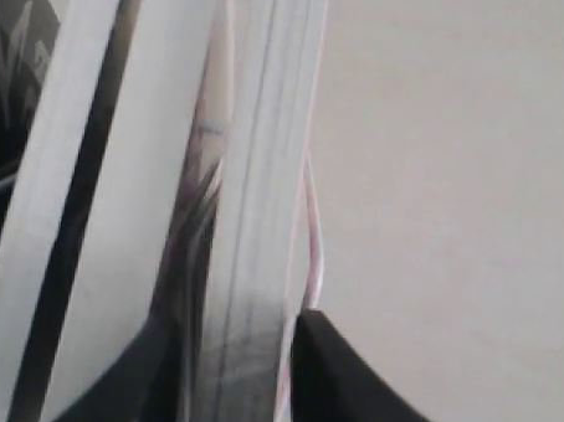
In the actual world, the spot at pixel [507, 241] is how far from the spot at pixel [54, 217]? In centimeters, please. Roughly is fine.
Answer:
28 cm
quick q: the spot at pixel [5, 262] under 20 cm from the cam? (yes/no)
Answer:
yes
Roughly how far is the spot at pixel [267, 313] from the spot at pixel [63, 230] in the actual scene? In centimeters, please. Roughly is fine.
Answer:
5 cm
